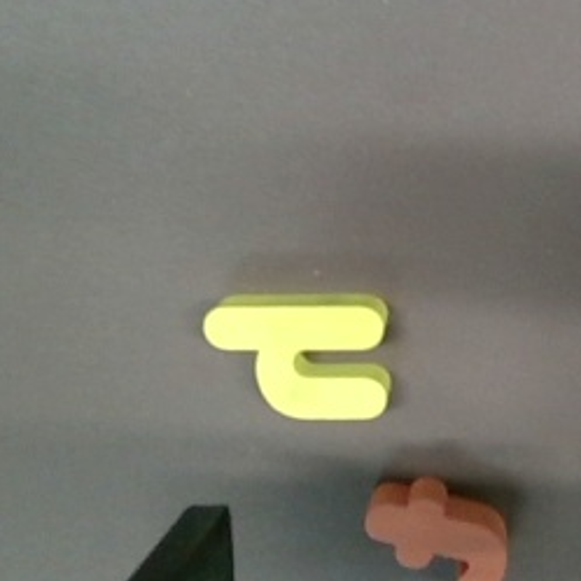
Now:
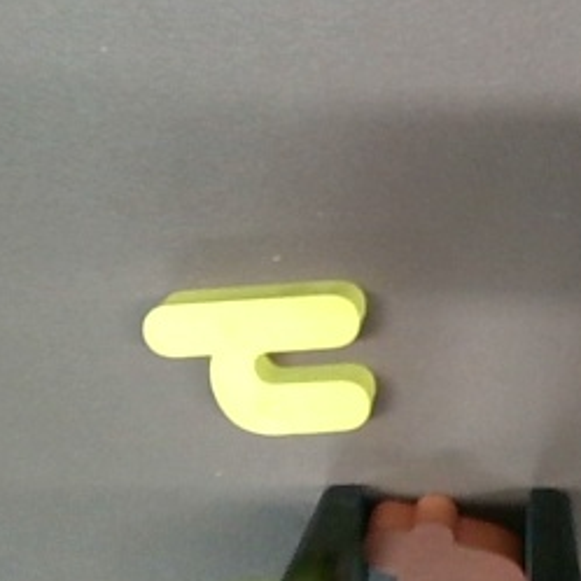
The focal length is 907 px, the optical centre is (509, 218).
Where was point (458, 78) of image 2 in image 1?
[477, 135]
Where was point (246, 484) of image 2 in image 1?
[275, 458]
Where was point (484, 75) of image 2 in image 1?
[498, 134]
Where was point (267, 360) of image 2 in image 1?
[303, 357]
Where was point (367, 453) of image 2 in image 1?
[377, 438]
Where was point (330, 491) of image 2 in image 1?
[345, 468]
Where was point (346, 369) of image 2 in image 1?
[368, 369]
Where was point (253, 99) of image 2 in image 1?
[307, 141]
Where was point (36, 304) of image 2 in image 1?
[112, 297]
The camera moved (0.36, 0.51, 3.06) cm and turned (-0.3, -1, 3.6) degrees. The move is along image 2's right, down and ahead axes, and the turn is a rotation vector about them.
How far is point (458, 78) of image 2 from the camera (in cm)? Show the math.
Same point in image 1: (477, 135)
Lens distortion: small
Corrected for the turn = (477, 135) rotated by (0.3, 1, -3.6) degrees = (488, 132)
Disparity in y = 132 - 78 = 54 px
Pixels from centre = 132 - 218 = -86 px
Depth = (focal length · move down - pixels from centre · move ahead) / disparity = (907 · 0.51 - (-86) · 3.06) / 54 = (462.57 - (-263.16)) / 54 = 725.73 / 54 = 13.4 cm
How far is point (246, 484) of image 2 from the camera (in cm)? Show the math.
Same point in image 1: (275, 458)
Lens distortion: small
Corrected for the turn = (275, 458) rotated by (0.3, 1, -3.6) degrees = (307, 466)
Disparity in x = 307 - 246 = 61 px
Pixels from centre = 307 - 509 = -202 px
Depth = (focal length · move right - pixels from centre · move ahead) / disparity = (907 · 0.36 - (-202) · 3.06) / 61 = (326.52 - (-618.12)) / 61 = 944.64 / 61 = 15.5 cm
